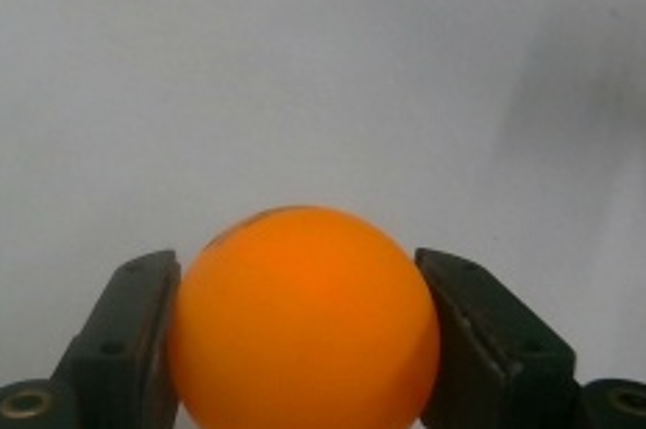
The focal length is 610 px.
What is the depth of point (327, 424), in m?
0.070
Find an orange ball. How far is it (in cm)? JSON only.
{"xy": [304, 344], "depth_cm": 6.9}
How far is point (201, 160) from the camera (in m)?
0.185
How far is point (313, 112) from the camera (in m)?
0.208
